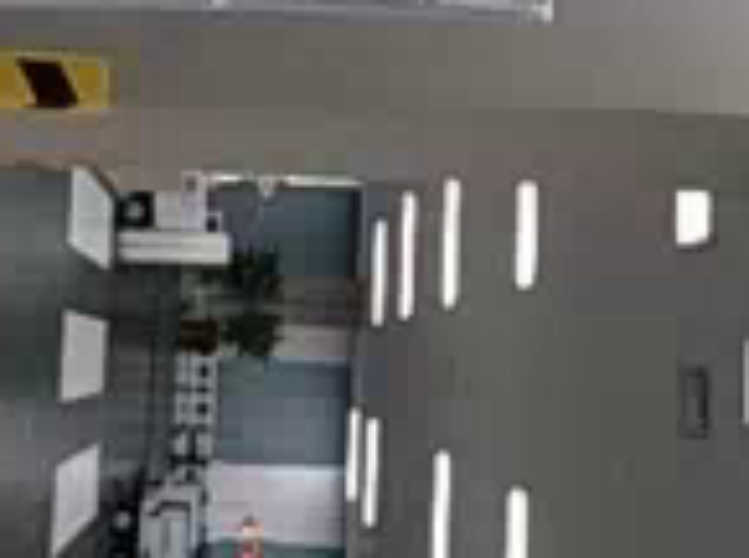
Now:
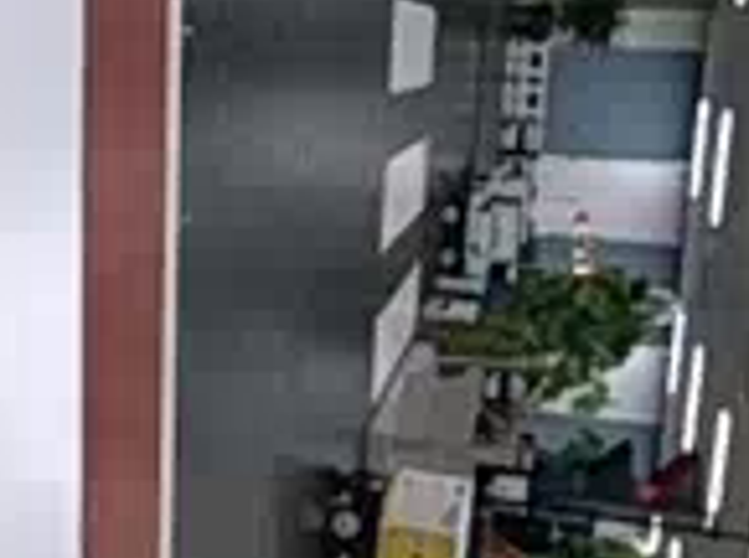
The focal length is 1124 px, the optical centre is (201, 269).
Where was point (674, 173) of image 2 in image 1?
[332, 477]
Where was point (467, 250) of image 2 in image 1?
[139, 556]
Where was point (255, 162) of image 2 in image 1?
out of view
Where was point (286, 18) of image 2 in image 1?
out of view
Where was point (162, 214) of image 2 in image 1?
out of view
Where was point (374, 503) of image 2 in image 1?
out of view
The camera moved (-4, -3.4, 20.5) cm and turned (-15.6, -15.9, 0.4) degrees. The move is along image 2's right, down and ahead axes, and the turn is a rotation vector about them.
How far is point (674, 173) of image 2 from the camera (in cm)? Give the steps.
Same point in image 1: (332, 477)
Lens distortion: small
With the camera's turn undone = (332, 477) rotated by (15.6, 15.9, -0.4) degrees = (666, 168)
Shift in x = 666 - 674 = -8 px, too small to triangulate
Depth ≈ 1276.3 cm
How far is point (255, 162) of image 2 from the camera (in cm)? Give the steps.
Same point in image 1: out of view, so can't triangulate
Depth ≈ 387.0 cm
